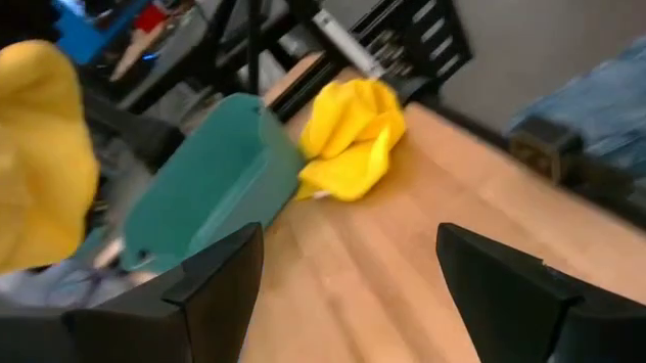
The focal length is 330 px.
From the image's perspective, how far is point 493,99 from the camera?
4.807 feet

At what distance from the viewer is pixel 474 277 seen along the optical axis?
0.288 ft

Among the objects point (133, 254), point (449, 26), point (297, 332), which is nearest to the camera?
point (297, 332)

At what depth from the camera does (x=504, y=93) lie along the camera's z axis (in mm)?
1444

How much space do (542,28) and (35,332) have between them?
197.4 centimetres

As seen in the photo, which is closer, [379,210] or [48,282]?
[379,210]

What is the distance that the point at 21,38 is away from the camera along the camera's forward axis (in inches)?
10.32

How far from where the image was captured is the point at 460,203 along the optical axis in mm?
326

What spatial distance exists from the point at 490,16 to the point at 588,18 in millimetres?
508

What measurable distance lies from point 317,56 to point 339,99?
0.36 metres

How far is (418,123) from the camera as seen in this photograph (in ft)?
1.41

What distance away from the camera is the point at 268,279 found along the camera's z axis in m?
0.43

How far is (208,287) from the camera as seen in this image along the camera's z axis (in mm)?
67

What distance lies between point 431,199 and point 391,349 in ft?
0.50

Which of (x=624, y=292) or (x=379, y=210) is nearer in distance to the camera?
(x=624, y=292)

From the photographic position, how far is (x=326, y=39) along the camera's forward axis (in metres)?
0.59

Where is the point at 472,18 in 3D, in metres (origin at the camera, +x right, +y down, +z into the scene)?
(0.866, -0.939, 1.903)

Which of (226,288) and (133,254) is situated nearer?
(226,288)

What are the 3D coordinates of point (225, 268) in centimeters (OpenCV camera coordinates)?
(-2.2, 2.0, 7.5)

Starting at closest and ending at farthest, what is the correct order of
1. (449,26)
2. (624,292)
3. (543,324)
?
(543,324) → (624,292) → (449,26)

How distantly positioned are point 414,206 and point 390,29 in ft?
1.39

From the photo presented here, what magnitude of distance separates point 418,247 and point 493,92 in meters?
1.42

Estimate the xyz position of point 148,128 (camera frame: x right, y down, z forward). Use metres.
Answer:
(-0.304, -0.093, 0.578)
